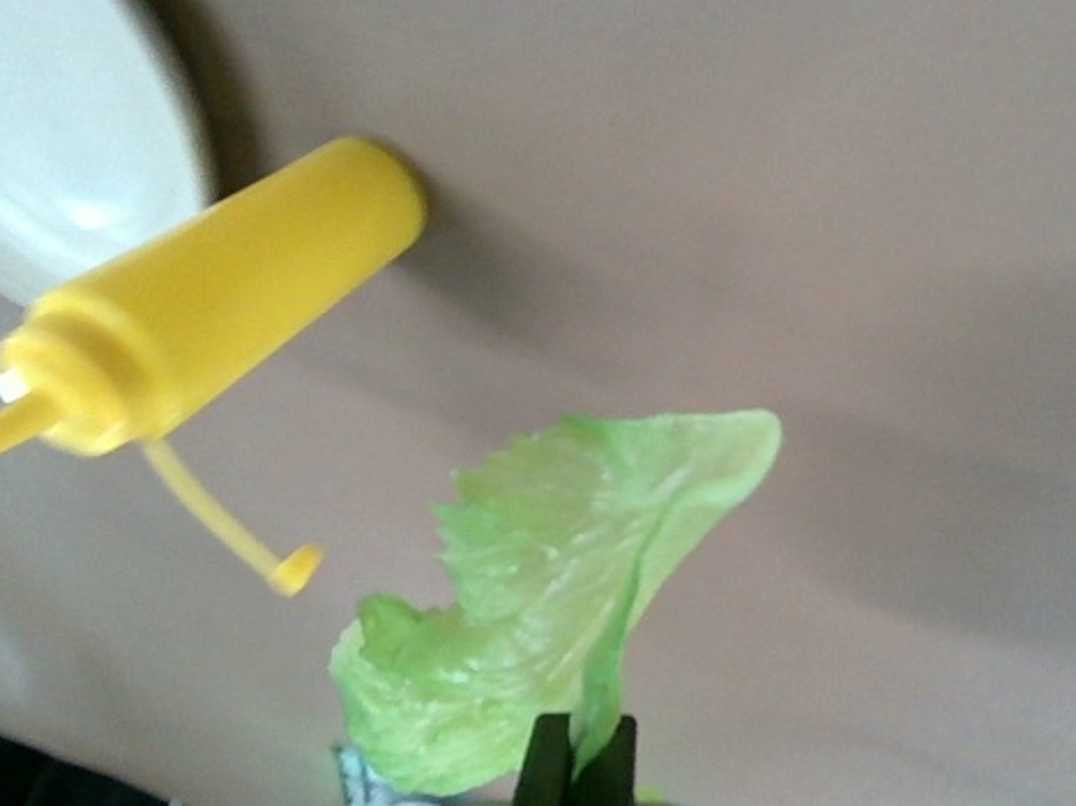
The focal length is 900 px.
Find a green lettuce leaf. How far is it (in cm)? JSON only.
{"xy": [579, 516], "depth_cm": 18.1}
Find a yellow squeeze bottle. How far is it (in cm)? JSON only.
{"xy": [139, 339], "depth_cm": 23.8}
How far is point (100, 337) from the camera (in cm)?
23.1
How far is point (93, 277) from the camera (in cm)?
24.4
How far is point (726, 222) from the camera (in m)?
0.290
